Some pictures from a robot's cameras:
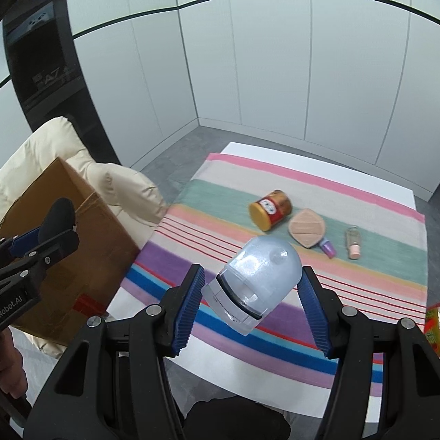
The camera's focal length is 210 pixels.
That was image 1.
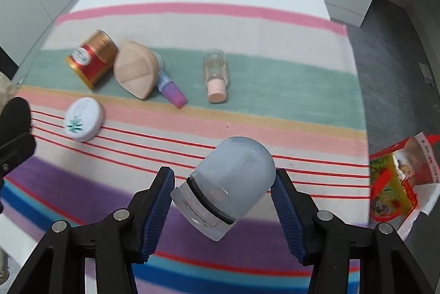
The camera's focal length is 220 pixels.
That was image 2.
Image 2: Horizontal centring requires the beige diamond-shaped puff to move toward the right.
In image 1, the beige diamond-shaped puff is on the right.
